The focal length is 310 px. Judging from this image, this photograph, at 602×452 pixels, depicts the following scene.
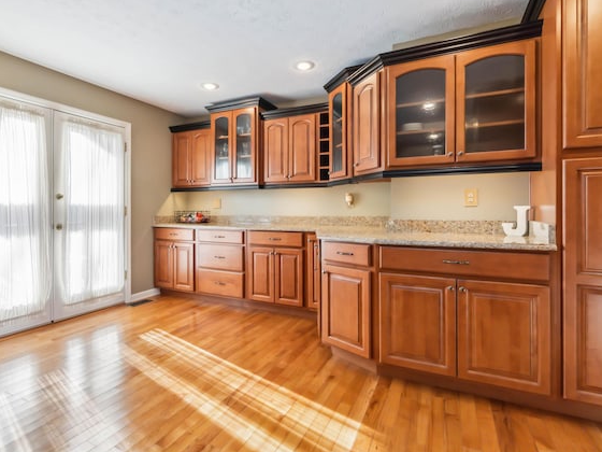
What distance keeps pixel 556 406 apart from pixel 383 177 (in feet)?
5.53

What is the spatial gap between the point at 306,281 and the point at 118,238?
2.24 meters

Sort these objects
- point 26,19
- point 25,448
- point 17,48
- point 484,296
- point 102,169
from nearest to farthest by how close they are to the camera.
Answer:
point 25,448 → point 484,296 → point 26,19 → point 17,48 → point 102,169

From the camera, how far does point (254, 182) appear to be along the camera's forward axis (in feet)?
12.2

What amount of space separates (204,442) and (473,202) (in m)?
2.35

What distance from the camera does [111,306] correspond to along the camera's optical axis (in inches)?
138

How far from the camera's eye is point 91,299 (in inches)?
130

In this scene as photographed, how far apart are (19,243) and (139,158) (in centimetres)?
160

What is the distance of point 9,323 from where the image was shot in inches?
103

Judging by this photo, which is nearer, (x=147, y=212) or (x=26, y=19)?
(x=26, y=19)

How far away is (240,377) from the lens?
2051 millimetres

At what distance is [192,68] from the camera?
9.75ft

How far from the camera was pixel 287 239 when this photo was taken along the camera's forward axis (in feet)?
10.8

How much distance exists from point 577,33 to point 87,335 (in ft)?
12.9

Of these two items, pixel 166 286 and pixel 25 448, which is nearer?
pixel 25 448

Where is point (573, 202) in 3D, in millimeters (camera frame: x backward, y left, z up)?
(-1668, -1387, 118)

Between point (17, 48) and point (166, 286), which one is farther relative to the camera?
point (166, 286)

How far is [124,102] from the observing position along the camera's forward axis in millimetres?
3631

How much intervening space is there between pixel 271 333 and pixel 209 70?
2.57 m

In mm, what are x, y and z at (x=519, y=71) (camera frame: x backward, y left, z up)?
(-2084, -1399, 990)

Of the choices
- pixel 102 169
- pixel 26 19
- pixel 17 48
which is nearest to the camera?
pixel 26 19

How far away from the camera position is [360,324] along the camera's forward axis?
2.15 m

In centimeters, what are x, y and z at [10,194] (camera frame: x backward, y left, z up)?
(-260, 250, 27)
